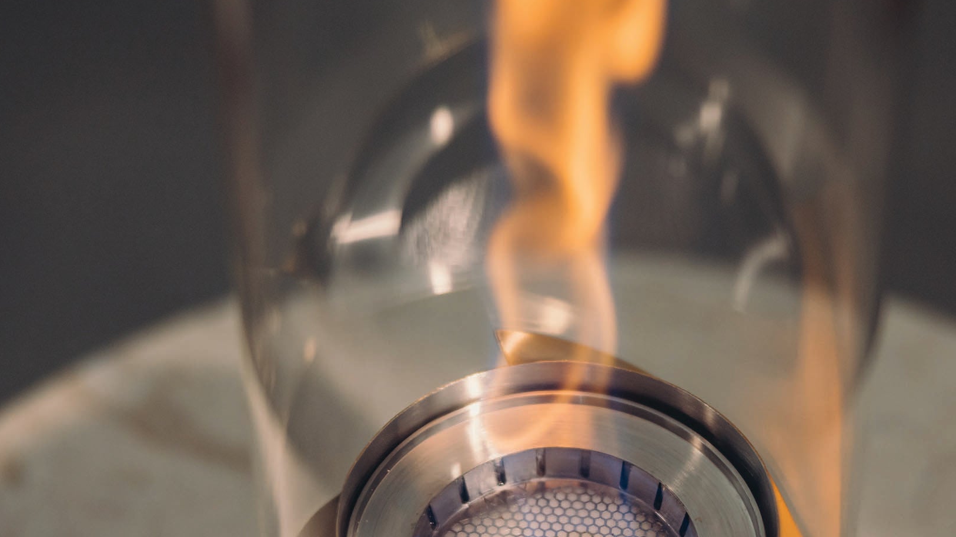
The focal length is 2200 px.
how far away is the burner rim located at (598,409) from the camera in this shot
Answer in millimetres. 407mm
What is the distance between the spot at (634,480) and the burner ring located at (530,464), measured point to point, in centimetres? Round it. 2cm
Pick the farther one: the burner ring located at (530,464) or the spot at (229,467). the spot at (229,467)
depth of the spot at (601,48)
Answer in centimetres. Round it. 49cm
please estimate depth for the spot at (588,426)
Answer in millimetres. 405mm
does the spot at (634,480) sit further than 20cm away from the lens yes
